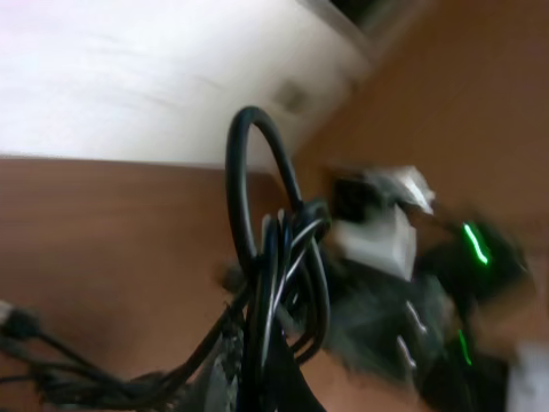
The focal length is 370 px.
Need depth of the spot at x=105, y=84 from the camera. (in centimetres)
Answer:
49.6 cm
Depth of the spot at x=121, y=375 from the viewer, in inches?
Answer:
15.2 in
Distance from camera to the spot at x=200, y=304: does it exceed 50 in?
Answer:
no
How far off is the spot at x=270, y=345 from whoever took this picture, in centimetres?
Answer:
7.7 cm
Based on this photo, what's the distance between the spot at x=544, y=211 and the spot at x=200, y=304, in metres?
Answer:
0.620 m
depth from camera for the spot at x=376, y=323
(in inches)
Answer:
8.2 in
